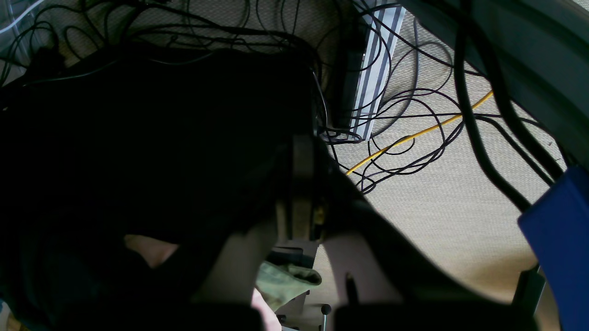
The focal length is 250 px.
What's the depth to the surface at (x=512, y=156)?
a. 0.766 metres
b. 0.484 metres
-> a. 0.766 metres
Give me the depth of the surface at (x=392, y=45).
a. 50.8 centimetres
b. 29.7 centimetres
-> a. 50.8 centimetres
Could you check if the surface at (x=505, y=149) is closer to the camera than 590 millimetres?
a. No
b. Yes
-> a. No
